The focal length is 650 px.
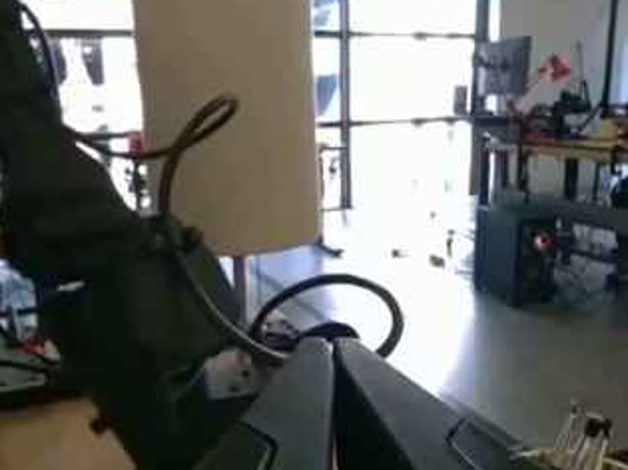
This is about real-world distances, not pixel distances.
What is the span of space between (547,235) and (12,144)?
3.442m

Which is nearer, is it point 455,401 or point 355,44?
point 455,401

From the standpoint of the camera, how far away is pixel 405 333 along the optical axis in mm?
3171

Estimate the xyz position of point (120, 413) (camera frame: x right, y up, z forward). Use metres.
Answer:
(-0.113, -0.104, 0.368)

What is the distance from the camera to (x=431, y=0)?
5.011 metres

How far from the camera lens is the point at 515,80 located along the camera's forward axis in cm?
400.5

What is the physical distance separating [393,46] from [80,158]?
15.992 ft

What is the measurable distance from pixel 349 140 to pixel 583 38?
175.5cm

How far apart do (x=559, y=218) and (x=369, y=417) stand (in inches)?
143.21

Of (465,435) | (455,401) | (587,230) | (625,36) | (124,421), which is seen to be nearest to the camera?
(465,435)

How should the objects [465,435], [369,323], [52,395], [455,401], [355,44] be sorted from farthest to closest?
[355,44] > [369,323] > [455,401] > [52,395] > [465,435]

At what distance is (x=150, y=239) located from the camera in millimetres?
389

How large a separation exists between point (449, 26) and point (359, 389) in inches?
210.07

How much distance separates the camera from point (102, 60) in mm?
4231

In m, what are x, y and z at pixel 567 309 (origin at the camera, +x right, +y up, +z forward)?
(1.320, -0.395, 3.442)

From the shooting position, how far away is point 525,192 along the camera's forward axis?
3.737 meters

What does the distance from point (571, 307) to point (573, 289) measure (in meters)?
0.180

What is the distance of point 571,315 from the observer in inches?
132.84

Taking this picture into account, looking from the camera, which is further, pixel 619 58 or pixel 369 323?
pixel 619 58

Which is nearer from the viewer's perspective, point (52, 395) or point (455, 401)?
point (52, 395)

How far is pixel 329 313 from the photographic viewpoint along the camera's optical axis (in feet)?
11.369

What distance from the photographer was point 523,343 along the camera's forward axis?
9.846ft

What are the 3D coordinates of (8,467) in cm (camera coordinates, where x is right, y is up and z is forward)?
(-25.7, -19.6, 52.2)
